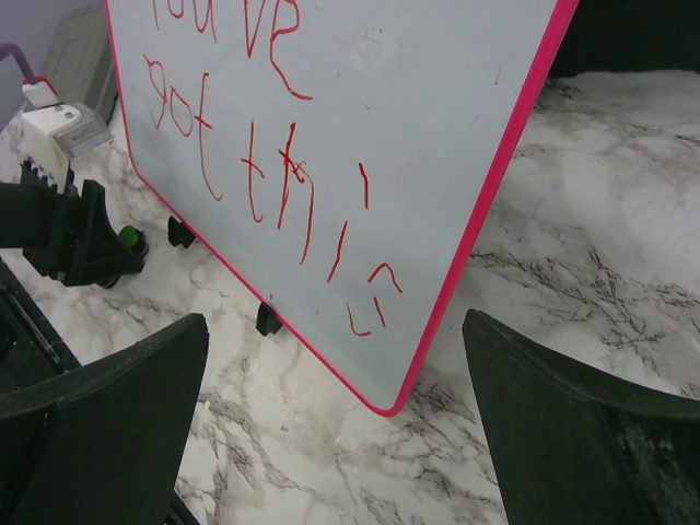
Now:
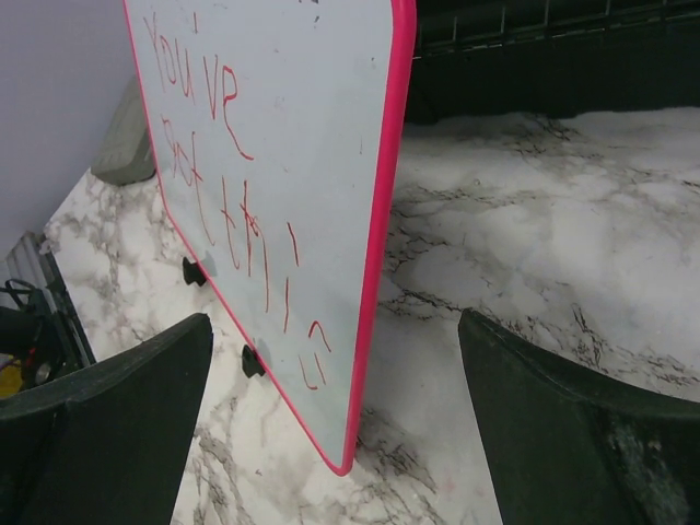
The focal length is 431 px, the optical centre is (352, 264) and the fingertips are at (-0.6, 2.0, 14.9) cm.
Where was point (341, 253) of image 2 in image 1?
[440, 189]
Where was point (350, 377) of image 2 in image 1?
[427, 316]
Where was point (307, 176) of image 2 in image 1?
[404, 113]
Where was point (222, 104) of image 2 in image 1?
[269, 39]
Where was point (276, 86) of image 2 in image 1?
[370, 17]
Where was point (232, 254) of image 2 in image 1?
[252, 206]
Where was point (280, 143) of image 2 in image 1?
[364, 79]
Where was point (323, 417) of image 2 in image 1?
[373, 361]
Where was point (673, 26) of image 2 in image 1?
out of view
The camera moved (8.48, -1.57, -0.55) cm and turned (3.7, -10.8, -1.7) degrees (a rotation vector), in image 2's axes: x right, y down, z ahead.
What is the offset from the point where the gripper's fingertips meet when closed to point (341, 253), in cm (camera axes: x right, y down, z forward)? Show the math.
Same point in image 1: (440, 189)
Lens distortion: small
With the camera's turn undone = (440, 189) rotated by (-3.7, 10.8, 1.7) degrees = (530, 218)
Disparity in x = 530 - 341 = 189 px
Pixels from centre = 530 - 352 = 178 px
Depth = (focal length * move right - pixels from centre * move ahead) / disparity = (431 * 8.48 - 178 * (-0.55)) / 189 = (3654.88 - (-97.9)) / 189 = 3752.78 / 189 = 19.9 cm
Right of the camera = (x - centre x) * depth / focal length = (341 - 352) * 19.9 / 431 = -0.5 cm
Down from the camera = (y - centre y) * depth / focal length = (253 - 264) * 19.9 / 431 = -0.5 cm
From the fingertips = (right, down, depth) - fingertips = (-0.5, -0.5, 19.9) - (-0.6, 2.0, 14.9) = (0.1, -2.5, 5.0) cm
Between the fingers? no
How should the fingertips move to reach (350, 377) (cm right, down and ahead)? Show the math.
Same point in image 1: (427, 316)
Lens distortion: small
With the camera's turn undone = (427, 316) rotated by (-3.7, 10.8, 1.7) degrees = (514, 352)
Disparity in x = 514 - 350 = 164 px
Pixels from centre = 514 - 352 = 162 px
Depth = (focal length * move right - pixels from centre * move ahead) / disparity = (431 * 8.48 - 162 * (-0.55)) / 164 = (3654.88 - (-89.1)) / 164 = 3743.98 / 164 = 22.8 cm
Right of the camera = (x - centre x) * depth / focal length = (350 - 352) * 22.8 / 431 = -0.1 cm
Down from the camera = (y - centre y) * depth / focal length = (377 - 264) * 22.8 / 431 = 6.0 cm
From the fingertips = (right, down, depth) - fingertips = (-0.1, 6.0, 22.8) - (-0.6, 2.0, 14.9) = (0.5, 4.0, 7.9) cm
Between the fingers? no
